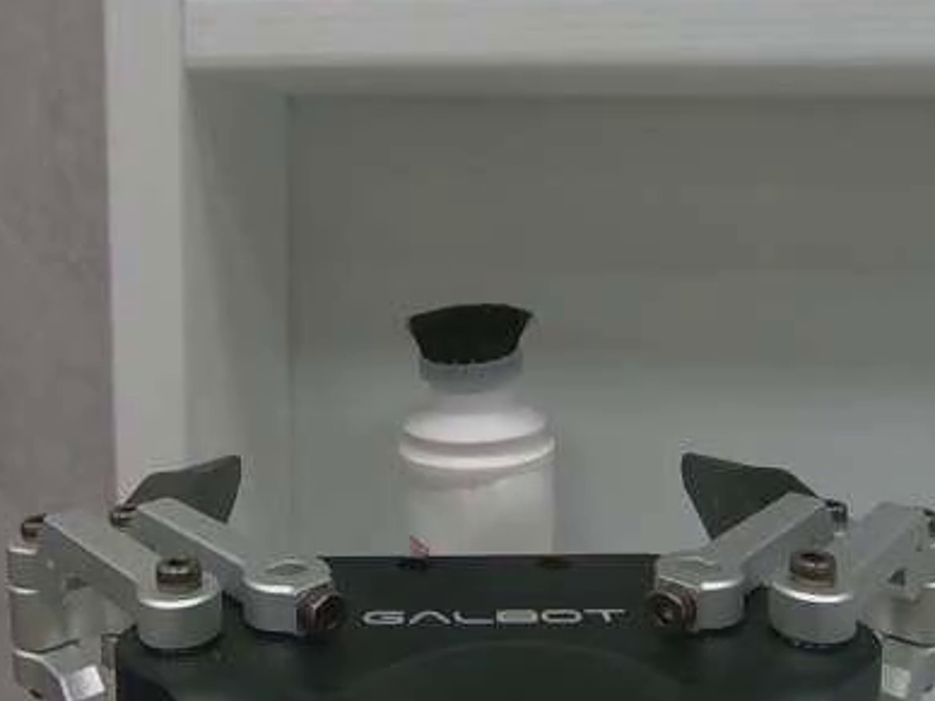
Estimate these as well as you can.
The real-world length of the black cap comes to approximately 2.7 cm.
From the lens, the white bottle near [475, 454] is about 22.7 cm away.
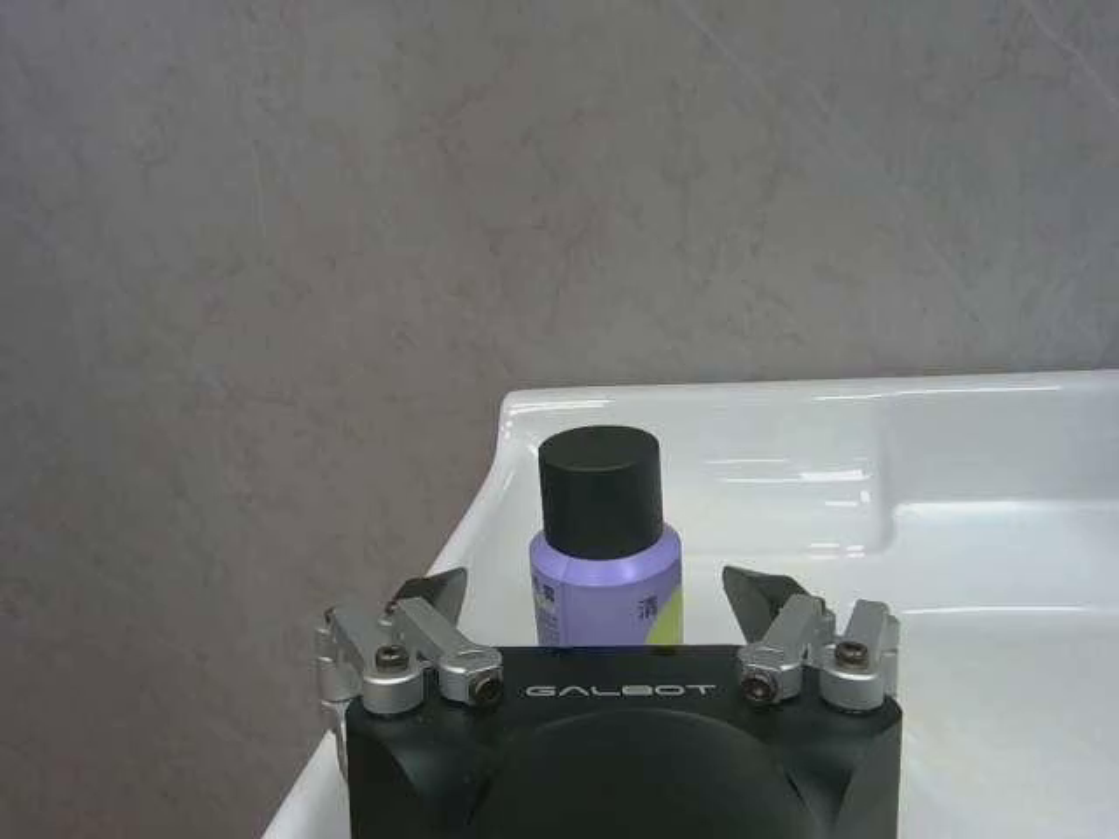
From the lens, the black cap is about 17.5 cm away.
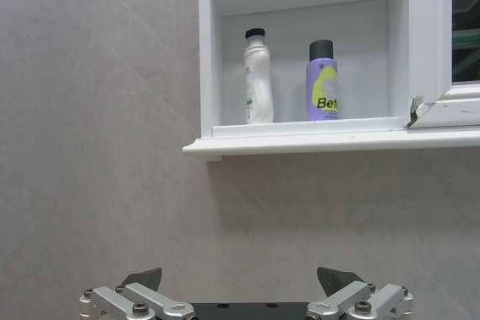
From the lens, the black cap near [321, 49] is about 47.0 cm away.
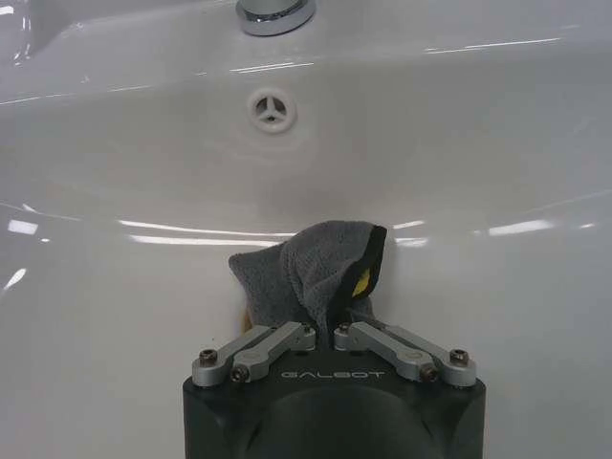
From the lens, the drain is about 21.8 cm away.
